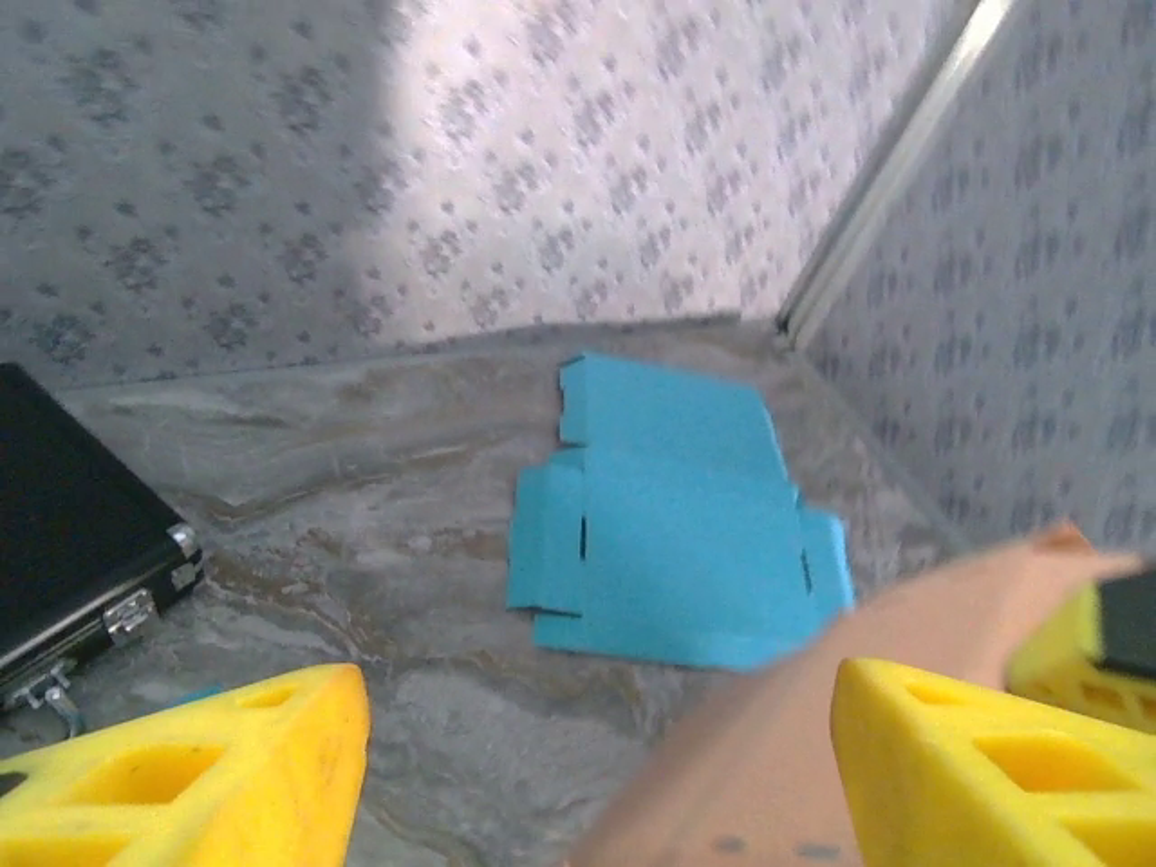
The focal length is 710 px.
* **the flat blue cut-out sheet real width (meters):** 0.295
